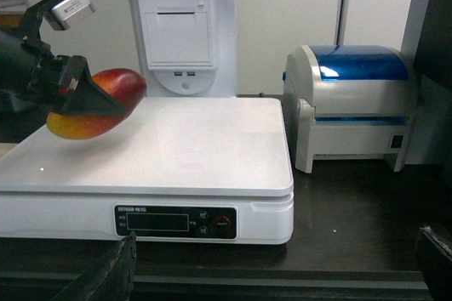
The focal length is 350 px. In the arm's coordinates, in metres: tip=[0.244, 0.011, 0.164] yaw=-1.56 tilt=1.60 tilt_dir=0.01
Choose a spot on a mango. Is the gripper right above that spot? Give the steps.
Mango: at (123, 85)
Going straight down, the gripper lands: below the picture
Gap right in the picture: about -0.151 m
Gap up in the picture: about 0.314 m
Picture right, in the arm's axes = (cos(yaw), sin(yaw)) = (cos(-1.56), sin(-1.56)) = (0.011, -1.000)
Picture up, in the arm's axes = (-sin(yaw), cos(yaw)) = (1.000, 0.011)
Move = gap right * picture right + gap up * picture up = -0.151 * (0.011, -1.000) + 0.314 * (1.000, 0.011) = (0.312, 0.154) m
Target = tip + move = (0.244, 0.011) + (0.312, 0.154) = (0.556, 0.165) m
Length of the move = sqrt(0.312^2 + 0.154^2) = 0.348 m
Lined up (within 0.02 m)? 0.348 >= 0.02, so no
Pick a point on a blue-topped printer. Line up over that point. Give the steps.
Blue-topped printer: at (352, 106)
Going straight down, the gripper lands: below the picture
Gap right in the picture: about 0.142 m
Gap up in the picture: about 0.396 m
Picture right, in the arm's axes = (cos(yaw), sin(yaw)) = (cos(-1.56), sin(-1.56)) = (0.011, -1.000)
Picture up, in the arm's axes = (-sin(yaw), cos(yaw)) = (1.000, 0.011)
Move = gap right * picture right + gap up * picture up = 0.142 * (0.011, -1.000) + 0.396 * (1.000, 0.011) = (0.398, -0.138) m
Target = tip + move = (0.244, 0.011) + (0.398, -0.138) = (0.642, -0.127) m
Length of the move = sqrt(0.398^2 + (-0.138)^2) = 0.421 m
Lined up before moving (within 0.02 m)? 0.421 >= 0.02, so no
